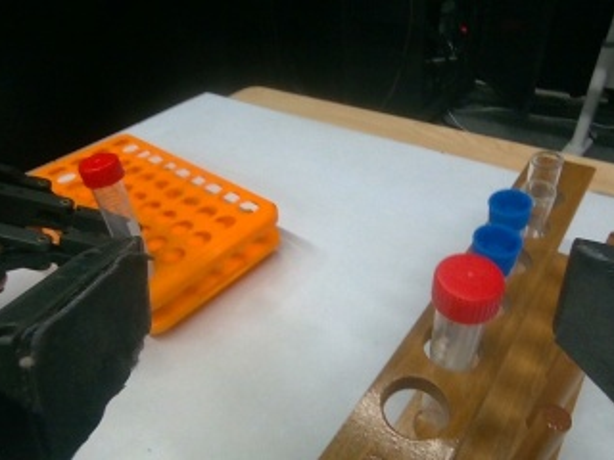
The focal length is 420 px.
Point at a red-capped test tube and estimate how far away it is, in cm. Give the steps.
Pixel: (469, 278)
Endpoints: (435, 311), (495, 313)
Size in the image = sqrt((495 - 435)**2 + (313 - 311)**2) = 60 px
Actual size ~ 1.7 cm
Depth = focal length * actual size / size in the image = 420 * 1.7 / 60 = 11.9 cm
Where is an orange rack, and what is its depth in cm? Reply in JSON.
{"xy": [208, 223], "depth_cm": 30.4}
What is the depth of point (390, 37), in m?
1.445
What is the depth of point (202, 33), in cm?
136.7
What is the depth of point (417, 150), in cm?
45.3
